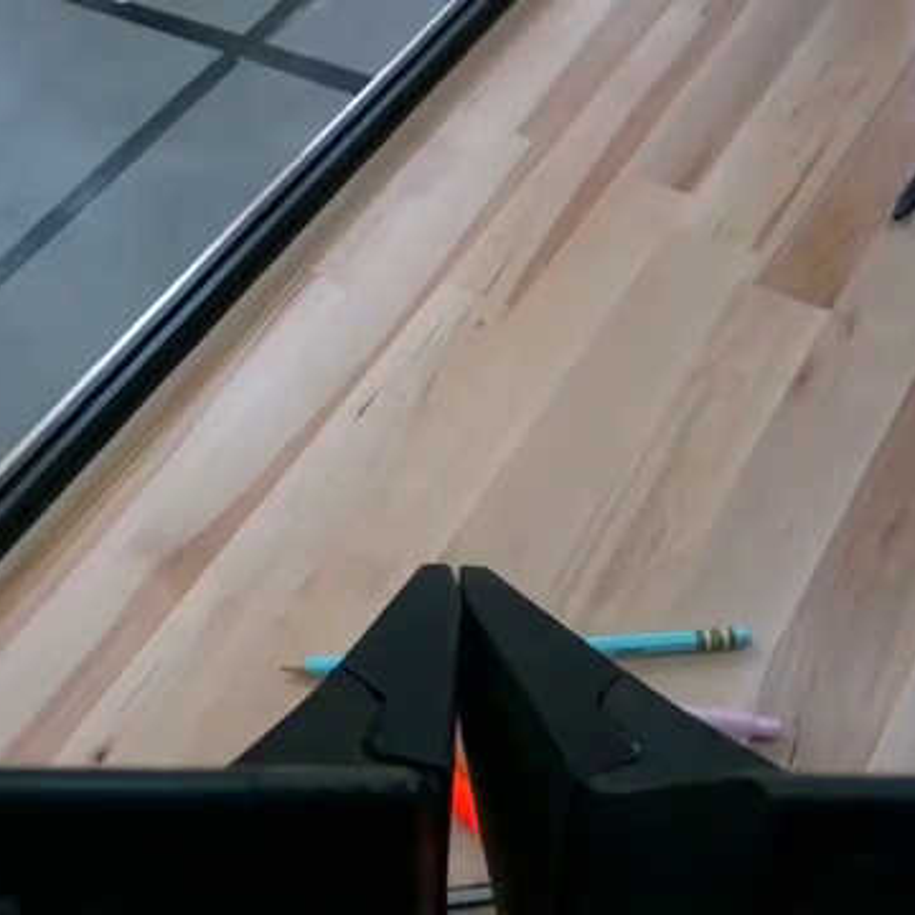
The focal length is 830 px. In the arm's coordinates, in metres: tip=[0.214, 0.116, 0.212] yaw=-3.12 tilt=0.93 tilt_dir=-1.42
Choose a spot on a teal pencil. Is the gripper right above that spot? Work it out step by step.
Teal pencil: at (710, 639)
Where the gripper would land: (537, 849)
Offset right in the picture ≈ 0.076 m
Offset up in the picture ≈ 0.073 m
Picture right, in the arm's axes = (cos(yaw), sin(yaw)) = (cos(-3.12), sin(-3.12)) = (-1.000, -0.022)
Picture up, in the arm's axes = (-sin(yaw), cos(yaw)) = (0.022, -1.000)
Move = offset right * picture right + offset up * picture up = 0.076 * (-1.000, -0.022) + 0.073 * (0.022, -1.000) = (-0.074, -0.075) m
Goal = tip + move = (0.214, 0.116) + (-0.074, -0.075) = (0.140, 0.041) m
Distance to move = sqrt((-0.074)^2 + (-0.075)^2) = 0.105 m
Lined up (within 0.02 m)? 0.105 >= 0.02, so no
